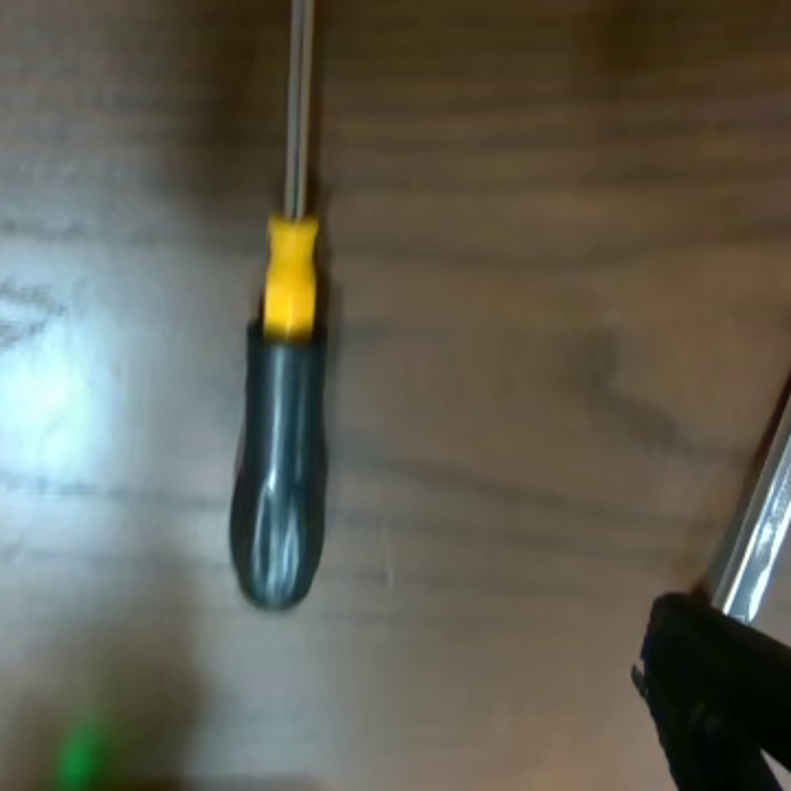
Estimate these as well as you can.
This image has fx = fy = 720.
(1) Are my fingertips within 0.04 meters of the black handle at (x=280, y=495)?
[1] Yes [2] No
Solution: 2
